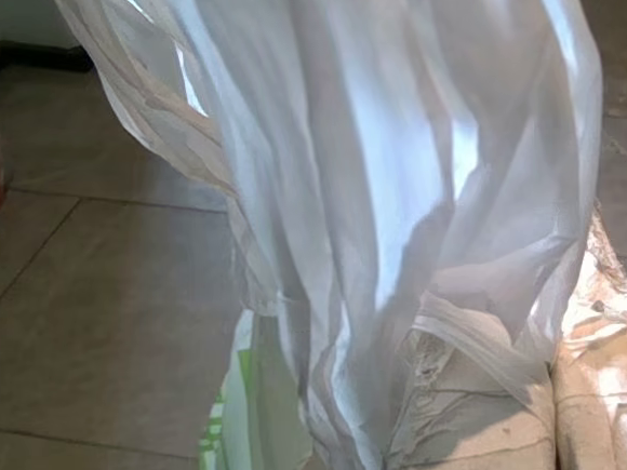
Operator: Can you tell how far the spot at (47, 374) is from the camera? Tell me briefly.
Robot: About 96.3 centimeters.
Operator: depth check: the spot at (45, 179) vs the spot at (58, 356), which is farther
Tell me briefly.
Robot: The spot at (45, 179) sits farther back.
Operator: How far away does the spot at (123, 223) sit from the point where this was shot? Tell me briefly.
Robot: 115.9 centimeters from the camera.
